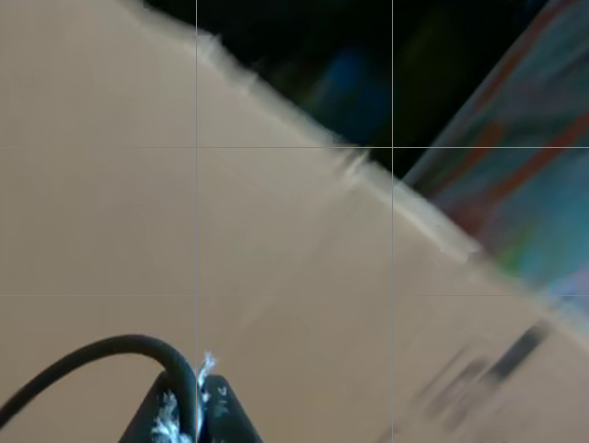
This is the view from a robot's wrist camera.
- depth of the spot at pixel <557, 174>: 65 in
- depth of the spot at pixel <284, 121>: 18 in
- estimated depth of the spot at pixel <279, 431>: 21 in
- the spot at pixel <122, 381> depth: 19 in
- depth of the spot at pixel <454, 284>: 21 in
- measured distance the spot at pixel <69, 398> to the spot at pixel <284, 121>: 12 in
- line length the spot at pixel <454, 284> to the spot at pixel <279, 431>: 8 in
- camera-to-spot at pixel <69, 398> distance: 19 in
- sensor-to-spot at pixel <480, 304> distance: 21 in
